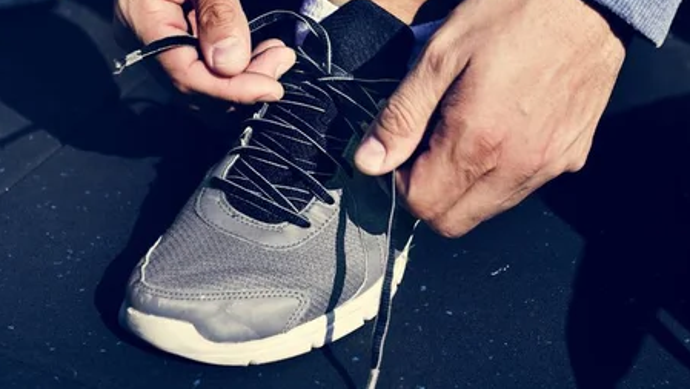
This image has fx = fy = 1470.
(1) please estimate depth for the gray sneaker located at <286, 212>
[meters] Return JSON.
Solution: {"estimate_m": 0.751}
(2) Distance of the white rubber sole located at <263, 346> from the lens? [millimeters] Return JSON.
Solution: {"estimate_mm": 729}
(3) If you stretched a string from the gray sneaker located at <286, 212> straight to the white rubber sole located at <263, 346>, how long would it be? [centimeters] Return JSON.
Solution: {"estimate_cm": 6.8}
